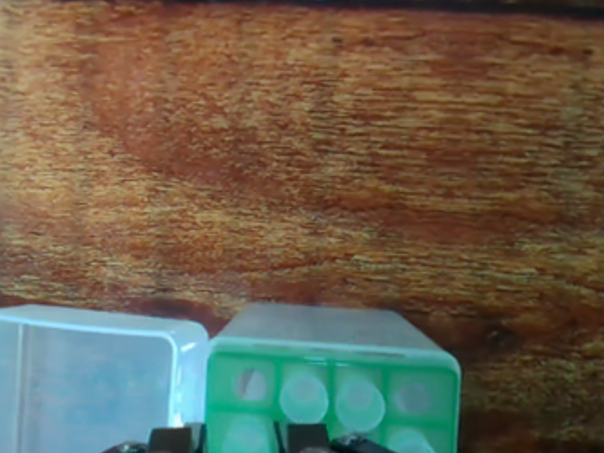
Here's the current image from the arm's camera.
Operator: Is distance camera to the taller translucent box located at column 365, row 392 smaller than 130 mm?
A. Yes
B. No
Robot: B.
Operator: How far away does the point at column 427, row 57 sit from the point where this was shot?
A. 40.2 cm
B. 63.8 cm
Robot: A.
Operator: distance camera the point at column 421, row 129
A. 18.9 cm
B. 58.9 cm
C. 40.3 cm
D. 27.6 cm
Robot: C.
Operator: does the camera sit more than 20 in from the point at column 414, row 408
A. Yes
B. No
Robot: B.
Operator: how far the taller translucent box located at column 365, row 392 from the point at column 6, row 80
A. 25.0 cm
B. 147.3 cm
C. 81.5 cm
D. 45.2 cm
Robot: A.
